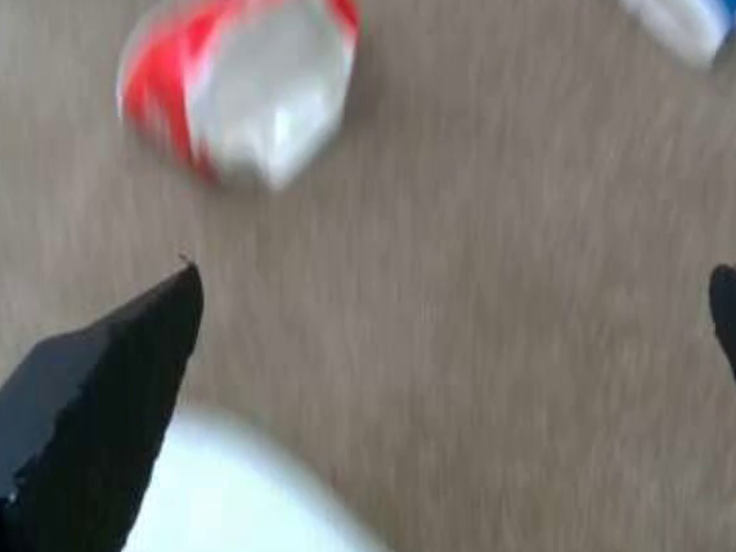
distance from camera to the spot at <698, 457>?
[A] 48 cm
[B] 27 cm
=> B
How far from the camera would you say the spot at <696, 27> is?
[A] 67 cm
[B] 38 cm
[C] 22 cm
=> B
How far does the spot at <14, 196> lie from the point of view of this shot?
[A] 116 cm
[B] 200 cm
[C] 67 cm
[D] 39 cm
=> D
